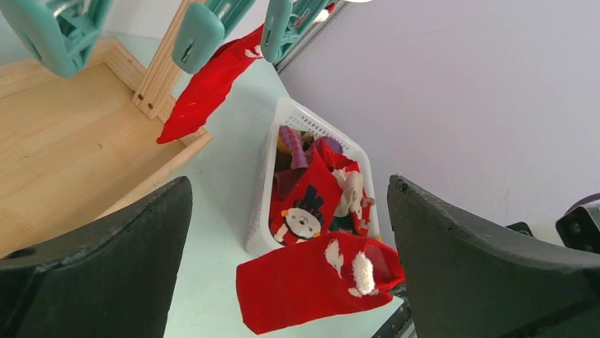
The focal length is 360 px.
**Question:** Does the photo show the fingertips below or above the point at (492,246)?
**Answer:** The fingertips appear above the point at (492,246) in the photo.

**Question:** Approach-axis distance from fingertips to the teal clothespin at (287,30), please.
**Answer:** About 8.7 centimeters, forward only.

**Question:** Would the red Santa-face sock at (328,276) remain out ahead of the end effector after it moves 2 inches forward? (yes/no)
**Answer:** No

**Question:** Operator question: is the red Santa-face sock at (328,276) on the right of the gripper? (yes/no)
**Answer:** Yes

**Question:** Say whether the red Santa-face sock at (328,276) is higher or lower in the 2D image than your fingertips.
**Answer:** The red Santa-face sock at (328,276) is lower in the 2D image.

